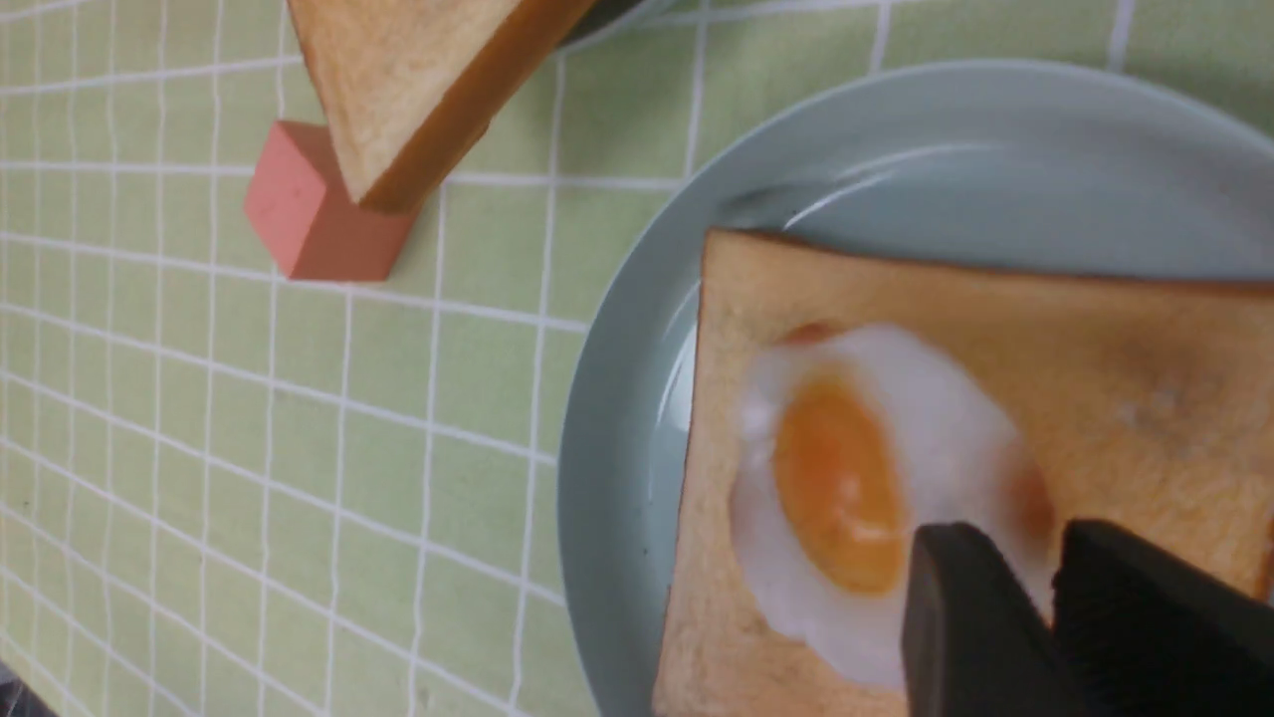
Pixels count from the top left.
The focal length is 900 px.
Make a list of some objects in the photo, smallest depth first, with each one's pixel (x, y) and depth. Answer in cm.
- toasted bread slice: [1145, 407]; 15.2 cm
- light blue plate: [1023, 165]; 17.5 cm
- toasted bread slice: [404, 88]; 21.1 cm
- pink cube: [298, 201]; 27.6 cm

